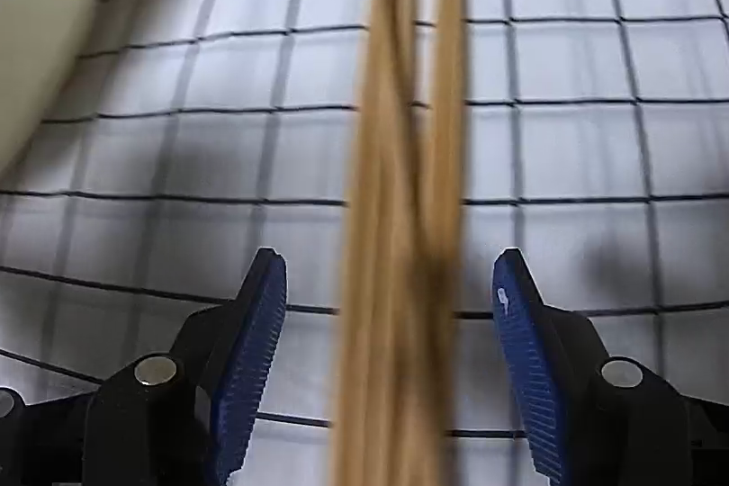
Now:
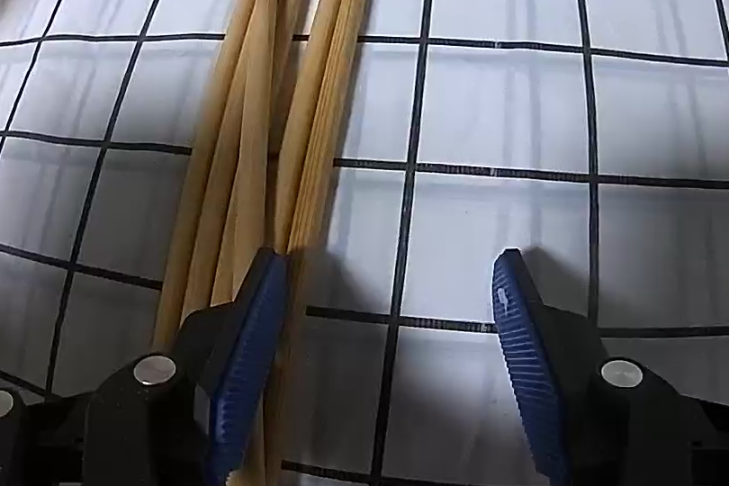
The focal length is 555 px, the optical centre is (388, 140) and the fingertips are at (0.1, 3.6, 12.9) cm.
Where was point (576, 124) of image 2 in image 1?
[633, 159]
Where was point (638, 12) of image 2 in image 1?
[671, 65]
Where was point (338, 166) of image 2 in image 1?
[463, 205]
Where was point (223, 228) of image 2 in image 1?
[385, 264]
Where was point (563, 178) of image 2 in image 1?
[628, 201]
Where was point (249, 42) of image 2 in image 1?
[380, 111]
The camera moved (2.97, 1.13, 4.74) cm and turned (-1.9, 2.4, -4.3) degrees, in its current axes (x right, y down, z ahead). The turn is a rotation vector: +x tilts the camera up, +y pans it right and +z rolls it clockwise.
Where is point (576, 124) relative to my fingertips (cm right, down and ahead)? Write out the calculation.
Match in image 1: (633, 159)
Lens distortion: too large to triangulate
Depth by eye ~ 14.1 cm
Right of the camera ~ 5.0 cm
Down from the camera ~ -0.4 cm
Offset = (right, down, depth) - fingertips = (5.0, -0.4, 14.1) - (0.1, 3.6, 12.9) = (4.9, -4.0, 1.2) cm
Would the fingertips close on that exact spot? no
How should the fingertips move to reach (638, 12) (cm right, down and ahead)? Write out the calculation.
Match in image 1: (671, 65)
Lens distortion: too large to triangulate
Depth by eye ~ 15.4 cm
Right of the camera ~ 7.6 cm
Down from the camera ~ -3.9 cm
Offset = (right, down, depth) - fingertips = (7.6, -3.9, 15.4) - (0.1, 3.6, 12.9) = (7.5, -7.5, 2.5) cm
Would the fingertips close on that exact spot? no
